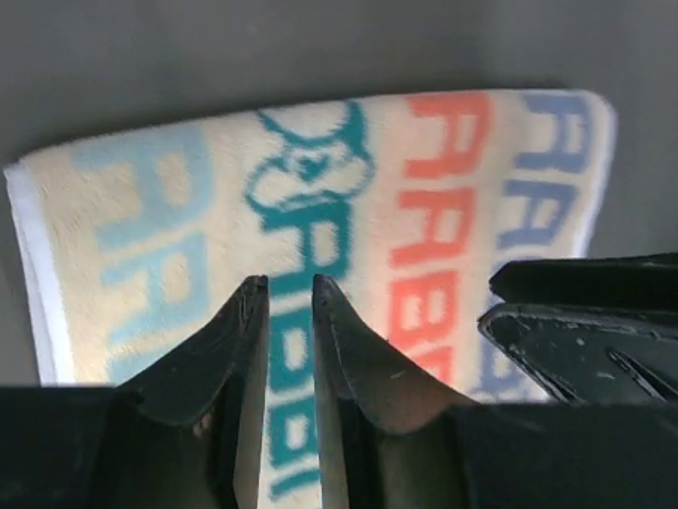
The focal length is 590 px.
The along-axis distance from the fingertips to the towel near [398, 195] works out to 8.1 centimetres.
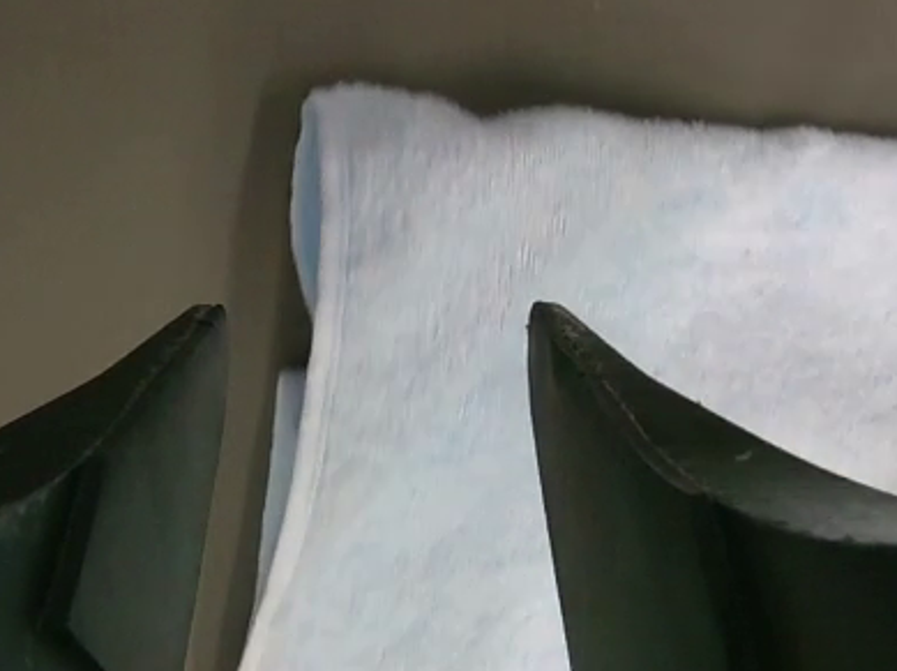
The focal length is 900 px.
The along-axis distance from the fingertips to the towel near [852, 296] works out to 10.8 centimetres.
